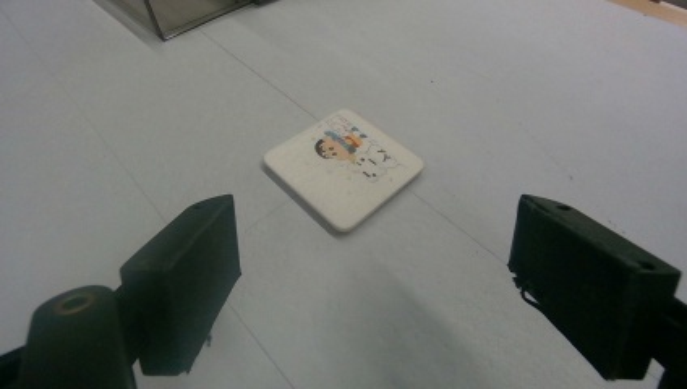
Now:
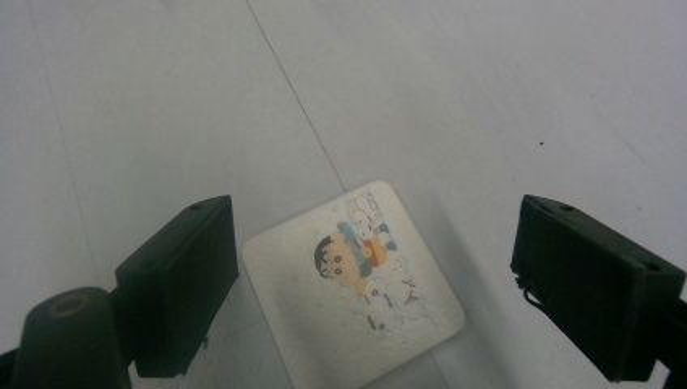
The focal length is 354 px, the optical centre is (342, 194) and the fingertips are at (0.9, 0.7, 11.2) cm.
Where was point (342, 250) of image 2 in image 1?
[332, 144]
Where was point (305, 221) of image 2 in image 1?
[302, 135]
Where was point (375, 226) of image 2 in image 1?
[348, 129]
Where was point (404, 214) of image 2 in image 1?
[364, 121]
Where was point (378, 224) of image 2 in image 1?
[350, 128]
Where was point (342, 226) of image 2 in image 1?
[328, 132]
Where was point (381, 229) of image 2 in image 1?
[353, 129]
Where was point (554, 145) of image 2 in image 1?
[440, 82]
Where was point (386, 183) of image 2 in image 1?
[347, 109]
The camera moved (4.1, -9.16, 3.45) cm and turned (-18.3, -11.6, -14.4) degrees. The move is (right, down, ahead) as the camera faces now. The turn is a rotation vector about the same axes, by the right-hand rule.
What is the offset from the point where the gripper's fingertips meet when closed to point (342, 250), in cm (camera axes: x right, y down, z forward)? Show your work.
Same point in image 1: (332, 144)
Lens distortion: small
Without the rotation = (332, 144) rotated by (18.3, 11.6, 14.4) degrees = (437, 26)
Parallax in y = 26 - 250 = -224 px
Pixels from centre = 26 - 194 = -168 px
Depth = (focal length · move down - pixels from centre · move ahead) / parallax = (354 · (-9.16) - (-168) · 3.45) / (-224) = (-3242.64 - (-579.6)) / (-224) = -2663.04 / (-224) = 11.9 cm
Right of the camera = (x - centre x) · depth / focal length = (342 - 342) · 11.9 / 354 = 0.0 cm
Down from the camera = (y - centre y) · depth / focal length = (250 - 194) · 11.9 / 354 = 1.9 cm
From the fingertips = (right, down, depth) - fingertips = (0.0, 1.9, 11.9) - (0.9, 0.7, 11.2) = (-0.9, 1.2, 0.7) cm
If I closed now, would that point be between the fingertips? maybe
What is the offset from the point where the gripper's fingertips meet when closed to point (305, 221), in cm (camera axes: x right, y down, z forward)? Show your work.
Same point in image 1: (302, 135)
Lens distortion: small
Without the rotation = (302, 135) rotated by (18.3, 11.6, 14.4) degrees = (407, 8)
Parallax in y = 8 - 221 = -213 px
Pixels from centre = 8 - 194 = -186 px
Depth = (focal length · move down - pixels from centre · move ahead) / parallax = (354 · (-9.16) - (-186) · 3.45) / (-213) = (-3242.64 - (-641.7)) / (-213) = -2600.94 / (-213) = 12.2 cm
Right of the camera = (x - centre x) · depth / focal length = (305 - 342) · 12.2 / 354 = -1.3 cm
Down from the camera = (y - centre y) · depth / focal length = (221 - 194) · 12.2 / 354 = 0.9 cm
From the fingertips = (right, down, depth) - fingertips = (-1.3, 0.9, 12.2) - (0.9, 0.7, 11.2) = (-2.2, 0.2, 1.0) cm
If I closed now, would that point be between the fingertips? maybe
